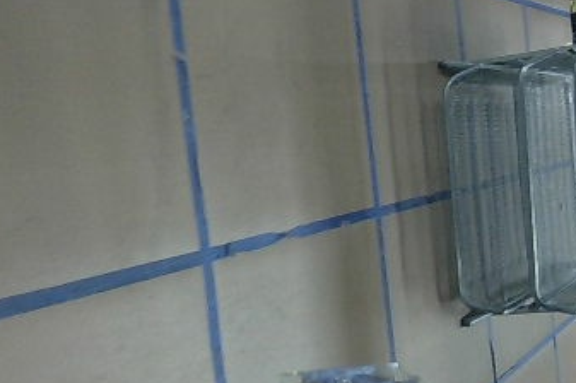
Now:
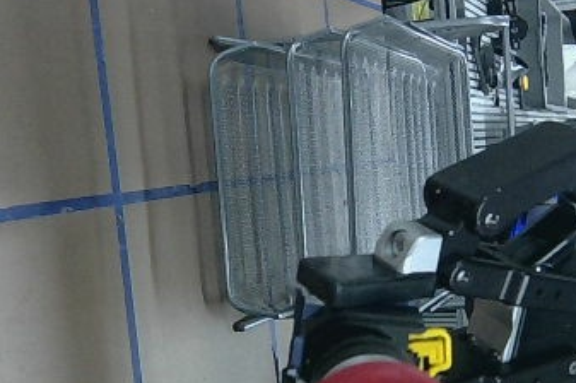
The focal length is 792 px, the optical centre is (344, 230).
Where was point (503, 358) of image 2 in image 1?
moved
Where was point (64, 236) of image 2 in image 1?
[344, 246]
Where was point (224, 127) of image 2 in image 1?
[453, 143]
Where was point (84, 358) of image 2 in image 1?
[358, 350]
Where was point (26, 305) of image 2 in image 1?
[321, 305]
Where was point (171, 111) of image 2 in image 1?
[413, 132]
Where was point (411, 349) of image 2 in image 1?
moved
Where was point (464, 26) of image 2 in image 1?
out of view
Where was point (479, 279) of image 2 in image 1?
moved
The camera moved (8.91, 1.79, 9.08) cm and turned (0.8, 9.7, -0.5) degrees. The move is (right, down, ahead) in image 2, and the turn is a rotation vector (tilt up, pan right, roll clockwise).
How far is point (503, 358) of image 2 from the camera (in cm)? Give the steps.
Match in image 1: it moved, so can't triangulate
Depth ~ 27.6 cm
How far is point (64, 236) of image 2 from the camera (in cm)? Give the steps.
Match in image 1: (344, 246)
Lens distortion: small
Corrected for the turn = (344, 246) rotated by (-0.8, -9.7, 0.5) degrees = (208, 257)
Disparity in x = 208 - 64 = 144 px
Pixels from centre = 208 - 344 = -136 px
Depth = (focal length * move right - pixels from centre * move ahead) / disparity = (792 * 8.91 - (-136) * 9.08) / 144 = (7056.72 - (-1234.88)) / 144 = 8291.6 / 144 = 57.6 cm
